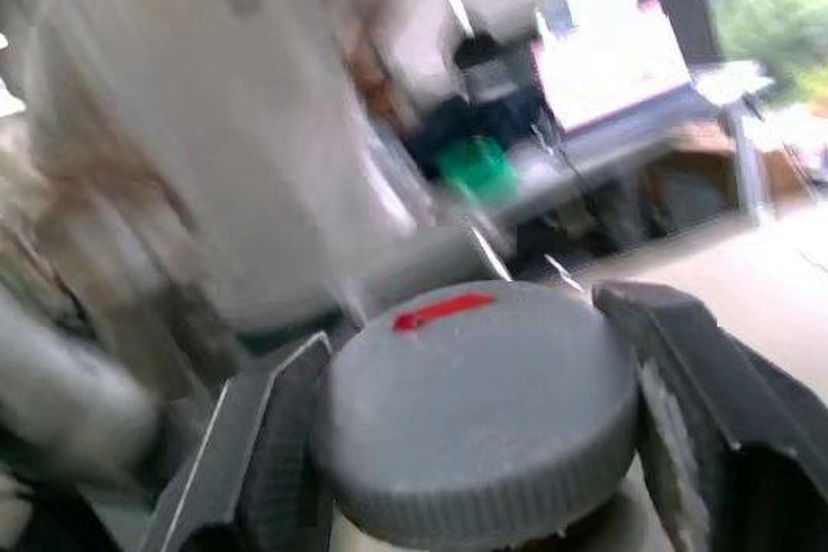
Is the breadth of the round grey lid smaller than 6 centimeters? Yep
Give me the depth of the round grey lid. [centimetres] About 8.1 centimeters
